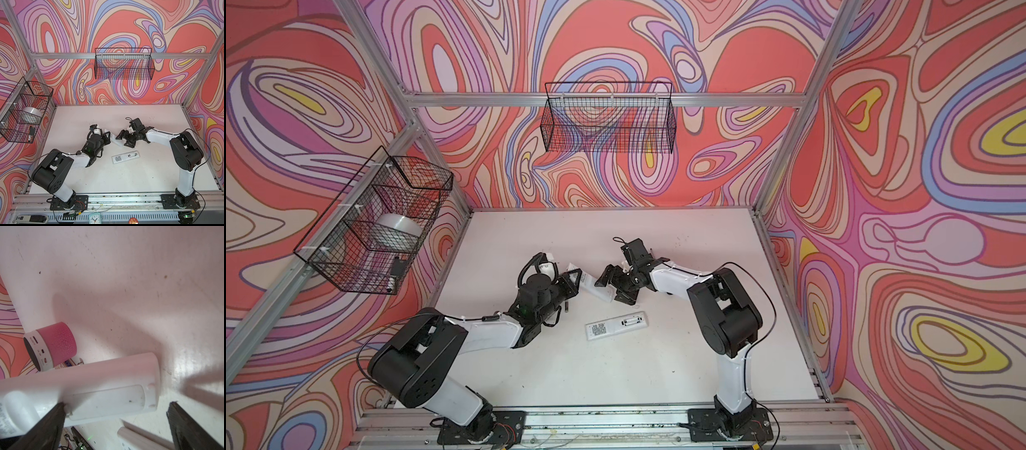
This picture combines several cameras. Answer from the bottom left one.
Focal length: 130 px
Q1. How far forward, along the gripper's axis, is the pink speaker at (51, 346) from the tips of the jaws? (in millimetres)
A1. 94 millimetres

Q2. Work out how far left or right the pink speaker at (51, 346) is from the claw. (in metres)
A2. left: 0.091 metres

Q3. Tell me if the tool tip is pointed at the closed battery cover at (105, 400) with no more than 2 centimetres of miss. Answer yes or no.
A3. yes

